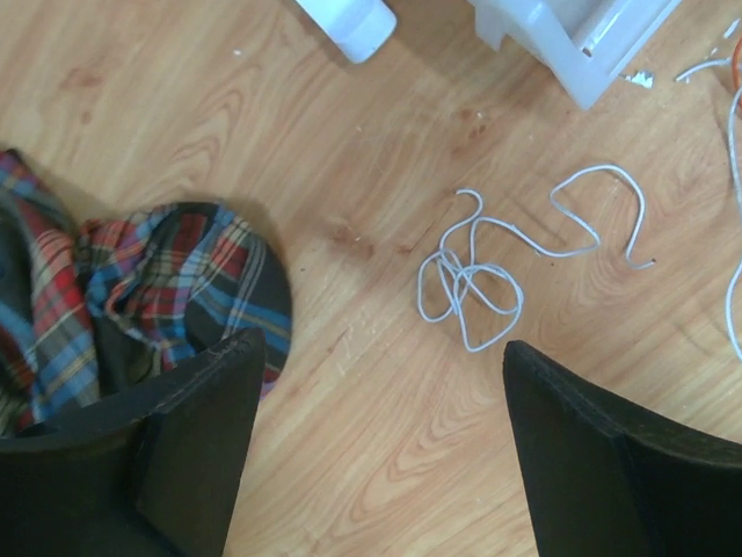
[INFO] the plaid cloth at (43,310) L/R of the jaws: Left.
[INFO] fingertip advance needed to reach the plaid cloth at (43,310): 6.8 centimetres.
